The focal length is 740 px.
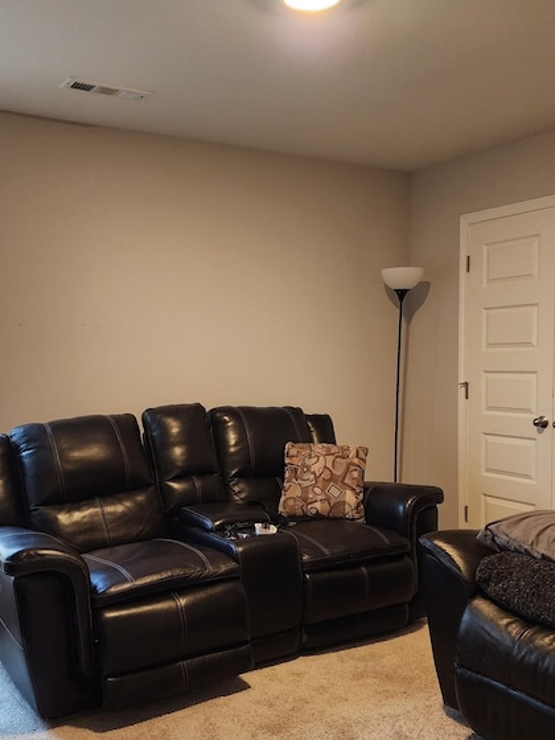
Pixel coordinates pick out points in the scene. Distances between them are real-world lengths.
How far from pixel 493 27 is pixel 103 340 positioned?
2.34m

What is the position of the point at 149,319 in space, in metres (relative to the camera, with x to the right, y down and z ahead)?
(-0.71, -0.28, 4.09)

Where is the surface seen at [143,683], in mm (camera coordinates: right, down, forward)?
(-492, 1151, 2628)

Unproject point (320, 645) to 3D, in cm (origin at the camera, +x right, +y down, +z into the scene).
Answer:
(19, 124, 326)

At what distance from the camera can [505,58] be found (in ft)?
10.2

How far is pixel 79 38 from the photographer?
2.81 m

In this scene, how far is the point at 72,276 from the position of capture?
3837 mm

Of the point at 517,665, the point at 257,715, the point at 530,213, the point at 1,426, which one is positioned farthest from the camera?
the point at 530,213

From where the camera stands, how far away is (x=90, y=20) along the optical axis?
2.66 meters

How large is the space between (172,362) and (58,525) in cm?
125

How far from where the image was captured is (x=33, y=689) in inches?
102

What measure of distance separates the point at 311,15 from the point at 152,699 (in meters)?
2.54

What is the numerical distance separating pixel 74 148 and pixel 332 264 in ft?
5.83

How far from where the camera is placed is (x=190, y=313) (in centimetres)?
423

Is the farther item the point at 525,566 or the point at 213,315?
the point at 213,315

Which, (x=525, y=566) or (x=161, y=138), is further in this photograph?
(x=161, y=138)

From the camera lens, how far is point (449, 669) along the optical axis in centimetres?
261

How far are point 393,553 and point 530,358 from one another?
1.57 meters

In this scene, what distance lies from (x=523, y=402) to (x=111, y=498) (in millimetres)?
2439

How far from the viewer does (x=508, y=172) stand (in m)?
4.44

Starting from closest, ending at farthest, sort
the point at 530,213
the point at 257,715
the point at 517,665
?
the point at 517,665 → the point at 257,715 → the point at 530,213

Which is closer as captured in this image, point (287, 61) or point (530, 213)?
point (287, 61)

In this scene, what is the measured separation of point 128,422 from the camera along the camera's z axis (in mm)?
3669
